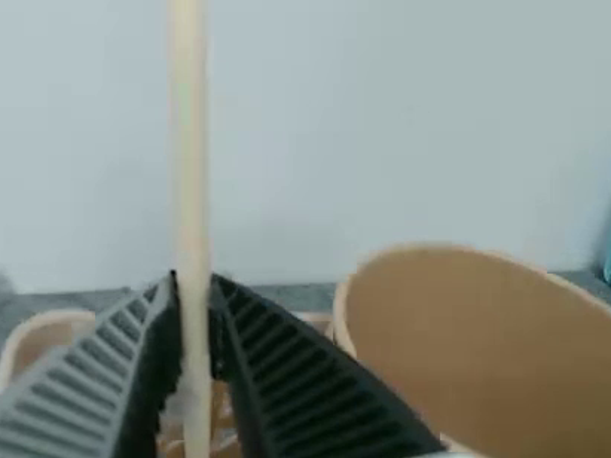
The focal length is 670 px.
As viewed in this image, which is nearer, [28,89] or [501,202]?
[28,89]

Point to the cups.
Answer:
(516, 381)

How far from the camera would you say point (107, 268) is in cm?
43.0

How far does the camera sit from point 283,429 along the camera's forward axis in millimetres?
89

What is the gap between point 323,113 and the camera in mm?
419

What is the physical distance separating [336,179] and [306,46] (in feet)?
0.331

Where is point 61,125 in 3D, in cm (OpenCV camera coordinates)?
(-13.6, -5.7, 36.3)

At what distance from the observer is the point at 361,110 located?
0.428m

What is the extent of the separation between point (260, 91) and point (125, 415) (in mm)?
322

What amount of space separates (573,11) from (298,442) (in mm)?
417

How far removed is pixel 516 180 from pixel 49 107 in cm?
32.7

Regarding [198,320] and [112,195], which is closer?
[198,320]

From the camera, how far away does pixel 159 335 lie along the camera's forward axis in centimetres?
11.0

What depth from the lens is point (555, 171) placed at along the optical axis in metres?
0.504

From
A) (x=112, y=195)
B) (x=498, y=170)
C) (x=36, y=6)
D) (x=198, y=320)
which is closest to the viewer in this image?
(x=198, y=320)

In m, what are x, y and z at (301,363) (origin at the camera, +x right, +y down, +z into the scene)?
(-0.001, 0.020, 0.101)

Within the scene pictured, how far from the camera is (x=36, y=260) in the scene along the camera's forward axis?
1.341 ft

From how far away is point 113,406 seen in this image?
0.091 m
